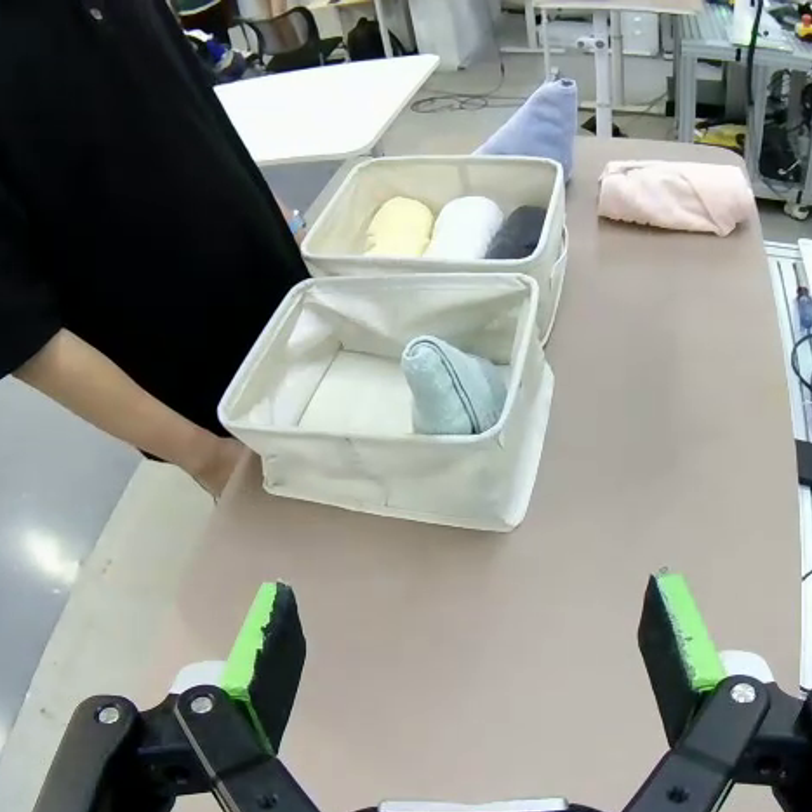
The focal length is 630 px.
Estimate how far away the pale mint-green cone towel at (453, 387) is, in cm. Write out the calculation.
True size ≈ 7.4 cm
Edge pixels: (453, 346), (453, 435)
Size in the image = 435 − 346 = 89 px
Depth = focal length × true size ÷ size in the image = 630 × 7.4 ÷ 89 = 52.4 cm
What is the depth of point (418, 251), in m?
0.768
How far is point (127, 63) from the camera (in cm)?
50.7
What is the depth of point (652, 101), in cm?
302.8
